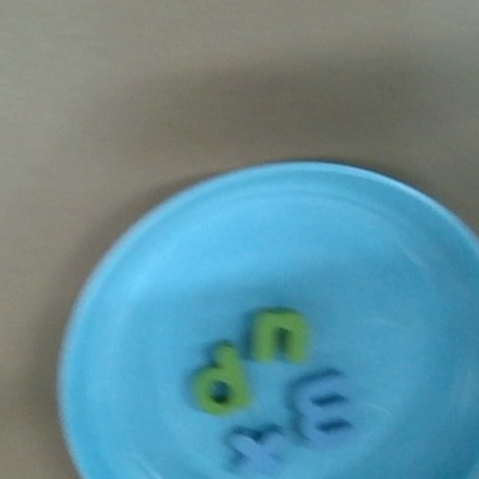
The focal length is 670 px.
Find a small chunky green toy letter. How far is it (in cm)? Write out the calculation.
Position in the image: (222, 394)
Edges: (193, 388), (242, 373)
Size in the image = sqrt((242 - 193)^2 + (388 - 373)^2) = 51 px
Real size ≈ 2.3 cm
Distance from the camera = focal length * real size / size in the image = 670 * 2.3 / 51 = 30.2 cm
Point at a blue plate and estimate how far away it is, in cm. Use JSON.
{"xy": [291, 354], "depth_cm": 30.1}
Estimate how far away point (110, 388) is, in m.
0.301
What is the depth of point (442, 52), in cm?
27.8
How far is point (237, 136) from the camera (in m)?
0.283
